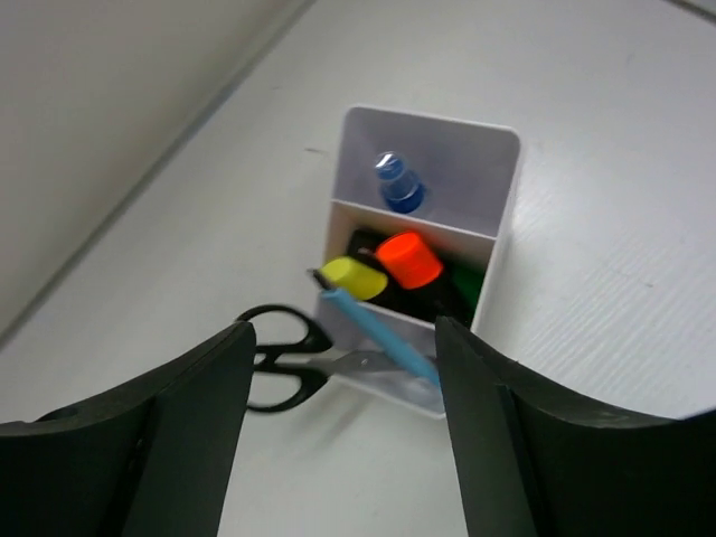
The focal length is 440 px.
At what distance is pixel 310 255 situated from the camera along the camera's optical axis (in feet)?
1.230

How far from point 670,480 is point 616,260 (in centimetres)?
30.3

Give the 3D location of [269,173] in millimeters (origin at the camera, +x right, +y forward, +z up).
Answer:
(-83, 405, 90)

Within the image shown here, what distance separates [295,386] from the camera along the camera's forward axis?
1.165 feet

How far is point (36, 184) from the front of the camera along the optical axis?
1.289ft

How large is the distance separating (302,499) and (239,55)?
16.42 inches

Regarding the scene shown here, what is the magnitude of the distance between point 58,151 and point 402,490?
0.404 m

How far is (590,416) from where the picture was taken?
0.221 ft

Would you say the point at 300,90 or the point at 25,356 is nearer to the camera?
the point at 300,90

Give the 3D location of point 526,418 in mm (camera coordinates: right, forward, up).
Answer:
(26, 70, -23)

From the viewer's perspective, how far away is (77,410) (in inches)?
3.03

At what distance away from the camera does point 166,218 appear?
1.413ft

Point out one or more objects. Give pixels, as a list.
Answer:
- filled box (498, 224)

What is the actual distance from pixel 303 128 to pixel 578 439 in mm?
391

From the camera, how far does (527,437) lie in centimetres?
6.8

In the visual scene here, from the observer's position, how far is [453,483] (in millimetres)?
306

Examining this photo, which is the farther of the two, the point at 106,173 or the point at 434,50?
the point at 106,173

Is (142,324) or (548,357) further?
(142,324)
